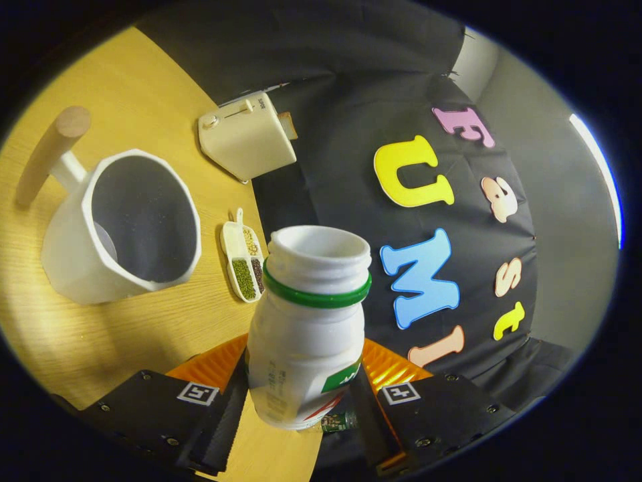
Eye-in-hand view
Estimate depth: the white bottle at (307, 328). 0.079 m or so.
How far away does the cream toaster at (247, 137) sit from the point where this was shot? About 0.408 m from the camera.
What's the z-distance of point (364, 362) from the camera? Roughly 0.100 m.
At what distance from the camera does point (217, 324) appear? It's 0.256 m away.
Does point (144, 357) sit beyond the 0.06 m mark from the camera? Write 1 for yes and 0 for no. 1
How far away from the viewer does point (178, 210) sit? Estimated at 0.123 m.
Where along the depth axis is point (404, 263), counting from the camera? I'd estimate 0.755 m.
How much more distant than point (141, 301) is point (277, 209)? About 0.655 m further away.
